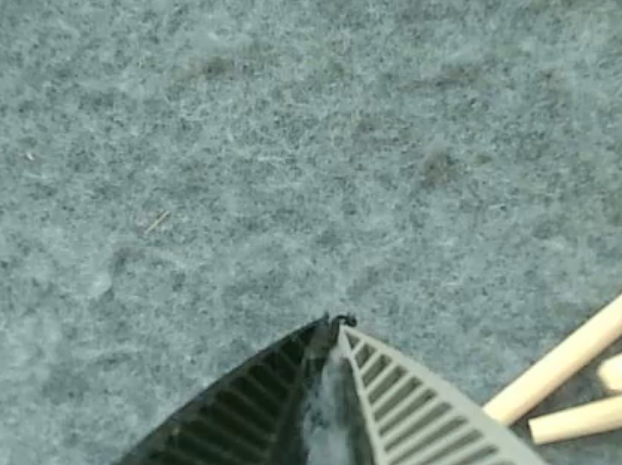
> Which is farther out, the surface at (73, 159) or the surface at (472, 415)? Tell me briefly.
The surface at (73, 159), I'd say.
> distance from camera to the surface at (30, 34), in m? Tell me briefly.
I'd estimate 0.149m.
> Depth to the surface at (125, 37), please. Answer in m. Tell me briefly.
About 0.145m from the camera.
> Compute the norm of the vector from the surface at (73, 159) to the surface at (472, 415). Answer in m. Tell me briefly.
About 0.097m apart.
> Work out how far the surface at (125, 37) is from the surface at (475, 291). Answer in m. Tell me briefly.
They're about 0.090m apart.
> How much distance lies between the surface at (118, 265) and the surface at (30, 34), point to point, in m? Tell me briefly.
Just about 0.054m.
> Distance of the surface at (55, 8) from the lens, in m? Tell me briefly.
I'd say 0.148m.
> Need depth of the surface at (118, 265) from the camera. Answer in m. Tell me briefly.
That's 0.140m.
